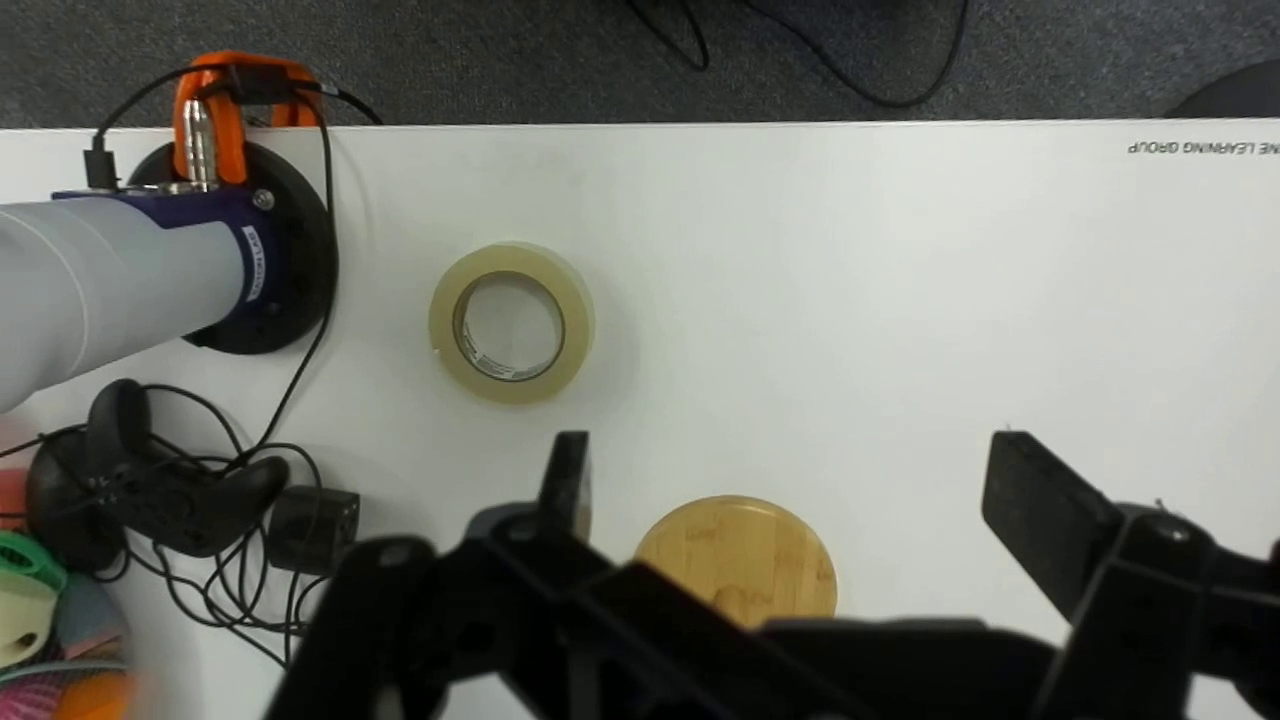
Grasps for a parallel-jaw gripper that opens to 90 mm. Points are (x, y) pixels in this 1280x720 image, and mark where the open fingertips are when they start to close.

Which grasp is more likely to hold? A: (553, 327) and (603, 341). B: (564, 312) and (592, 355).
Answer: A

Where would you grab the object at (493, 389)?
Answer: [[447, 253], [491, 296]]

